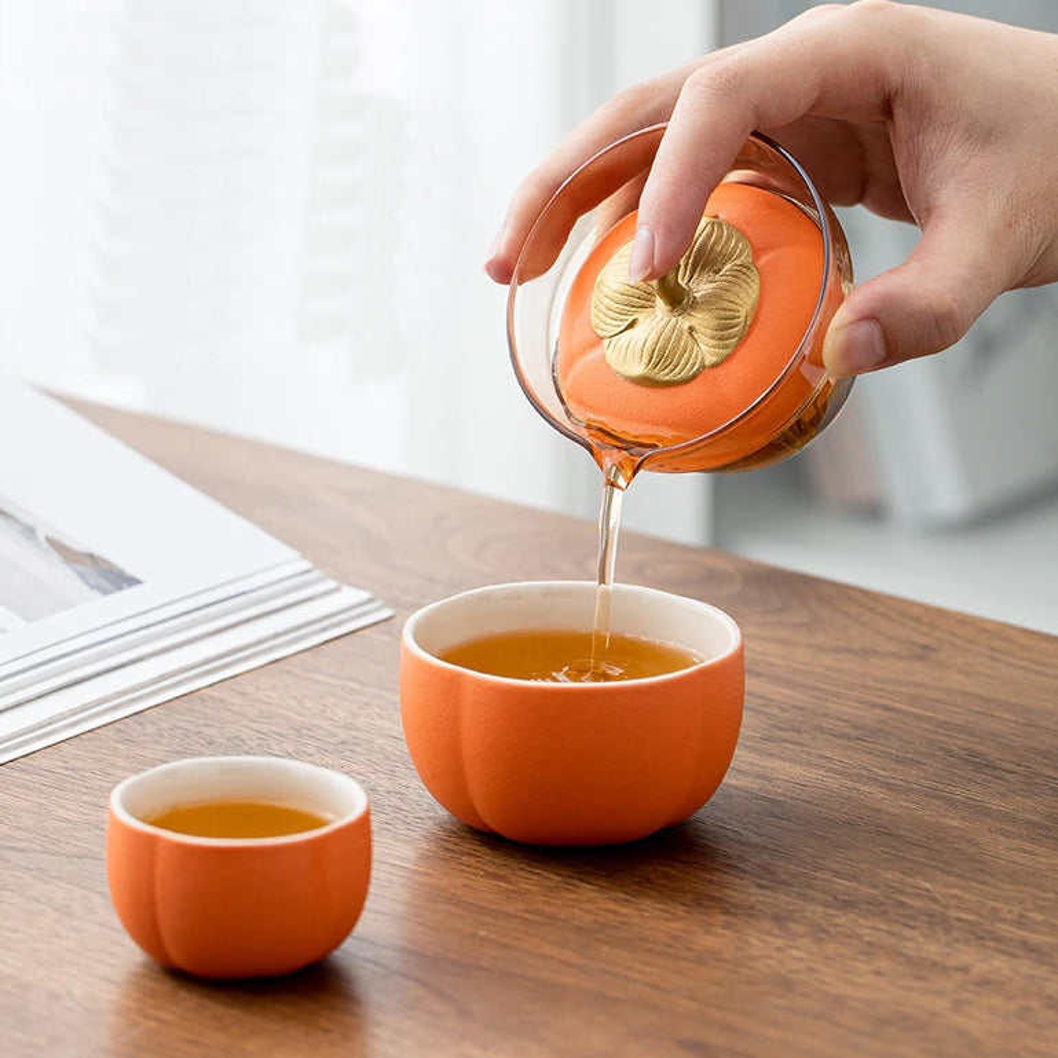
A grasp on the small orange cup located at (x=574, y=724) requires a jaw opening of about 3.0 inches.
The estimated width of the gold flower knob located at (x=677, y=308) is 1.6 inches.
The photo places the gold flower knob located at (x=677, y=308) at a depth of 22.9 inches.
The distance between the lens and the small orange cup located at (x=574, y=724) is 21.6 inches.
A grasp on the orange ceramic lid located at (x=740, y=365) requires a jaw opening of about 2.8 inches.
